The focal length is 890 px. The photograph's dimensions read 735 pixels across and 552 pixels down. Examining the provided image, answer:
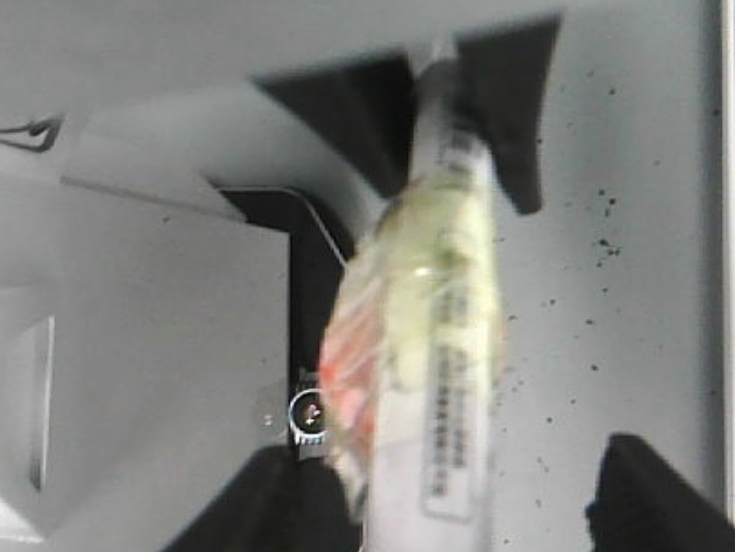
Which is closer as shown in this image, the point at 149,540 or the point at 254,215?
the point at 149,540

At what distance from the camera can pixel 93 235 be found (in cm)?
61.5

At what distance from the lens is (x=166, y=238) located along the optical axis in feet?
2.321

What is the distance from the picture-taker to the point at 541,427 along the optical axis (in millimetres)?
1044

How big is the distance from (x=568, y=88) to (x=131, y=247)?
659 mm

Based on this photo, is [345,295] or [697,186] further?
[697,186]

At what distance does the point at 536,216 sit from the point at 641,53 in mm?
254

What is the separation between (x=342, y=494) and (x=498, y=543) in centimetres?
21.4

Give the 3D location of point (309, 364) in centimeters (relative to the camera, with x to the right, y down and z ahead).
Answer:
(-6.0, 9.2, 94.6)

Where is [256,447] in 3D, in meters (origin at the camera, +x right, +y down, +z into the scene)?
(-0.101, 0.157, 0.833)

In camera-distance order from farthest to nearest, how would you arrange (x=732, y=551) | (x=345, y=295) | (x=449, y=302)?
1. (x=345, y=295)
2. (x=449, y=302)
3. (x=732, y=551)

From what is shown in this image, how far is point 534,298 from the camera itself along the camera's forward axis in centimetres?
107.1

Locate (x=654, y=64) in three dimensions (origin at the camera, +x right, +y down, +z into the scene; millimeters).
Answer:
(365, -270, 1104)

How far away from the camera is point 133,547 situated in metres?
0.638

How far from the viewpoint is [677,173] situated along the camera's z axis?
1079mm

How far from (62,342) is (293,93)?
1.586 ft

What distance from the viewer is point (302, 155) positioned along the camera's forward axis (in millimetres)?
1142

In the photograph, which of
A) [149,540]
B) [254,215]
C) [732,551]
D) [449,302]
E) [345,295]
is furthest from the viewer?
[254,215]

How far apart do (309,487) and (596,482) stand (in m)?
0.342

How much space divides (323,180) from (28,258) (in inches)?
24.08

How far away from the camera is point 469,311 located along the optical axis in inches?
4.68

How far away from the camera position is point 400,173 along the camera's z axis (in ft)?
0.480

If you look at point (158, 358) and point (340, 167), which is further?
point (340, 167)
